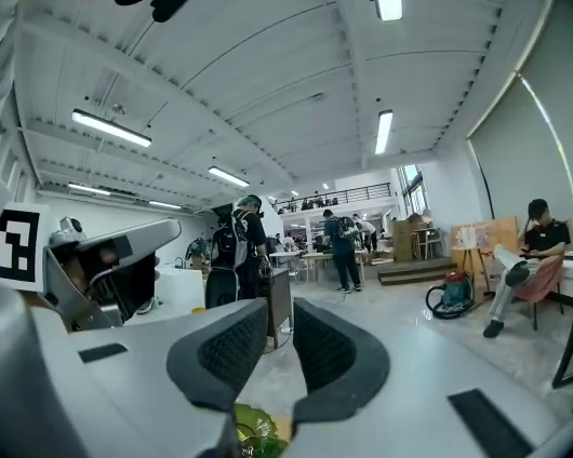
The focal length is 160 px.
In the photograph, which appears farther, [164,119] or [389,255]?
[389,255]

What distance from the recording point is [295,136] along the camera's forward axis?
8.537ft

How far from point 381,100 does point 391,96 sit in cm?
16.8

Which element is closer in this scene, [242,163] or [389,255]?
[242,163]

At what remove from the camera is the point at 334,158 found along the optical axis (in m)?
3.451

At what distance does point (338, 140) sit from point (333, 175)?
4.004 ft

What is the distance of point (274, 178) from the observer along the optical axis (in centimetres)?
435.6

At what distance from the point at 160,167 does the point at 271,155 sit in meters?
2.402

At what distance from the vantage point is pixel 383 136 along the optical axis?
2.113 meters

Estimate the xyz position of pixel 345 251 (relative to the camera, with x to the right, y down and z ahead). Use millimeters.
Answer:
(1060, 405, 2859)

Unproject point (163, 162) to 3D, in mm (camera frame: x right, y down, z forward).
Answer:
(-2594, -1377, 2776)

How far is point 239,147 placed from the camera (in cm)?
275.0

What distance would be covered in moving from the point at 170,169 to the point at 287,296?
3474 mm

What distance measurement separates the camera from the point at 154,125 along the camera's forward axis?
5.702 ft

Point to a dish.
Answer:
(256, 430)

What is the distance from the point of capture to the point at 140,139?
5.144 feet

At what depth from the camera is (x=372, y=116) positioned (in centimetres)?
202.4

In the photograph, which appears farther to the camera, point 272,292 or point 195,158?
point 195,158
